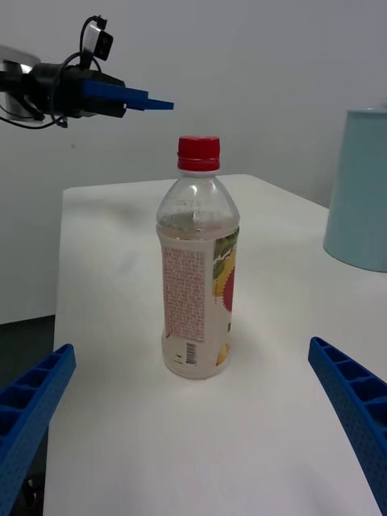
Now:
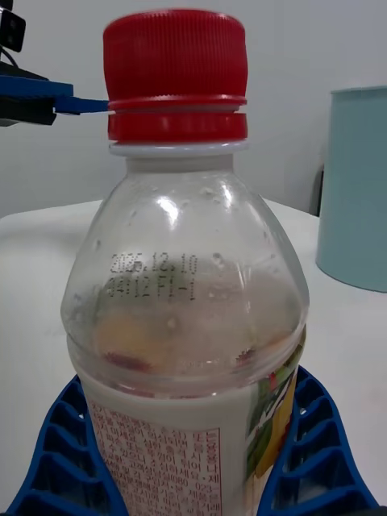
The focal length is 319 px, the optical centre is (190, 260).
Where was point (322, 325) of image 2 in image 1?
[317, 287]
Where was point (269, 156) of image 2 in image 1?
[301, 152]
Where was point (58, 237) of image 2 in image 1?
[112, 207]
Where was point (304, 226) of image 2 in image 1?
[319, 217]
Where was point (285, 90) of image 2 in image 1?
[323, 89]
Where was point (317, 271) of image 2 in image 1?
[322, 251]
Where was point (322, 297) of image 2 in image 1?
[321, 269]
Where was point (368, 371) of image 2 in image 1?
[343, 316]
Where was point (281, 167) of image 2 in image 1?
[311, 163]
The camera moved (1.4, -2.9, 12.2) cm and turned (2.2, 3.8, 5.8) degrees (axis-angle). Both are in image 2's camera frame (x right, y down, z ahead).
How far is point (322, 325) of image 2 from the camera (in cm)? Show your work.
Match in image 1: (317, 287)
Lens distortion: small
With the camera's turn undone = (317, 287) rotated by (-2.2, -3.8, -5.8) degrees = (296, 287)
Parallax in y = 287 - 325 = -38 px
Pixels from centre = 287 - 260 = 27 px
Depth = (focal length · move down - pixels from centre · move ahead) / parallax = (319 · (-2.9) - 27 · 12.2) / (-38) = (-925.1 - 329.4) / (-38) = -1254.5 / (-38) = 33.0 cm
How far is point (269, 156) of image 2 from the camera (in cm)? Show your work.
Match in image 1: (301, 152)
Lens distortion: small
With the camera's turn undone = (301, 152) rotated by (-2.2, -3.8, -5.8) degrees = (266, 158)
Parallax in x = 266 - 269 = -3 px, too small to triangulate
Depth ≈ 167.1 cm
